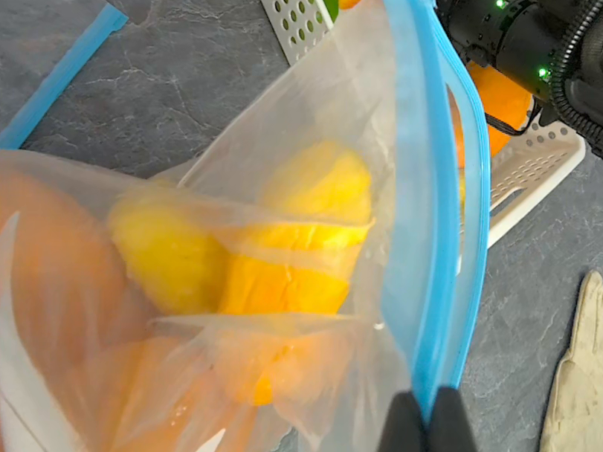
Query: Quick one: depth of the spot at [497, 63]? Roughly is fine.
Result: I'd estimate 28 centimeters.
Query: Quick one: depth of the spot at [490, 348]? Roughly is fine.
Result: I'd estimate 49 centimeters.
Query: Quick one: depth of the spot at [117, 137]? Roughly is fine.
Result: I'd estimate 36 centimeters.
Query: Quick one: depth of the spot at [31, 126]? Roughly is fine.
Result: I'd estimate 34 centimeters.
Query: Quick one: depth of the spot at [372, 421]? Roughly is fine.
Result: I'd estimate 11 centimeters.
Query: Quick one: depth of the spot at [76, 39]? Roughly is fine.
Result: I'd estimate 35 centimeters.
